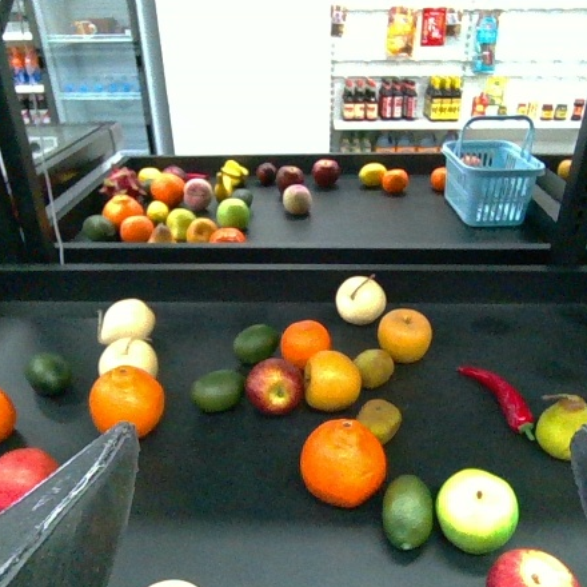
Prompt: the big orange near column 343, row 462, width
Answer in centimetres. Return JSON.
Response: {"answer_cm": 9.5}

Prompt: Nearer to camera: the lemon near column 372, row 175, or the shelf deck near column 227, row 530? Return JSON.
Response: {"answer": "shelf deck"}

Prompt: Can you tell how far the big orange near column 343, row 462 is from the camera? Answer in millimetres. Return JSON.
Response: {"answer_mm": 585}

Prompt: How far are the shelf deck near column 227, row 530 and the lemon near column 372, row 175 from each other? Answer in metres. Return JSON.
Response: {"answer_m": 1.422}

